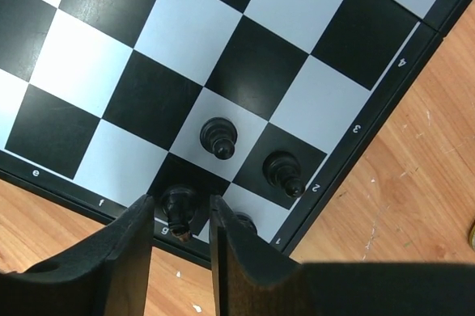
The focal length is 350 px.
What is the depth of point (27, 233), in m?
0.181
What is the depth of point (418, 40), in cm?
14.0
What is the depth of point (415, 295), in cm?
3.2
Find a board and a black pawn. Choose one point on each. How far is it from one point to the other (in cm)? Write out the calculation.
Board: at (56, 71), depth ≈ 13.9 cm
Black pawn: at (218, 131), depth ≈ 14.3 cm
Gap across the image ≈ 6.9 cm
Depth gap = 14.3 - 13.9 = 0.4 cm
Straight-line distance = sqrt(gap across the image^2 + depth gap^2) = sqrt(6.9^2 + 0.4^2) = 6.9 cm
